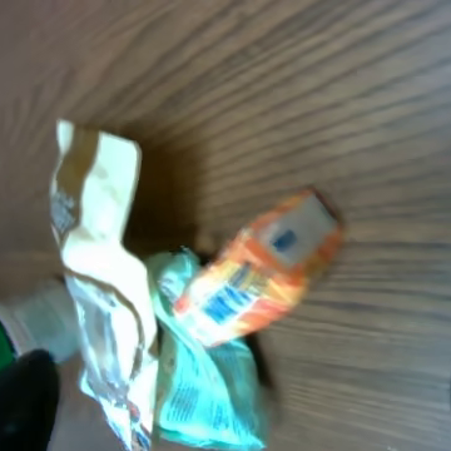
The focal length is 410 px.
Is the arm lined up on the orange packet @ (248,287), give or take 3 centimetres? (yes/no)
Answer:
Yes.
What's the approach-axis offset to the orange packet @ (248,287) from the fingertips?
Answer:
0.060 metres ahead.
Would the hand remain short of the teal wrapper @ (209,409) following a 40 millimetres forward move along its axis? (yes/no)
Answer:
Yes.
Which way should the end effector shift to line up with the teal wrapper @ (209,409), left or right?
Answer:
Hmm, left.
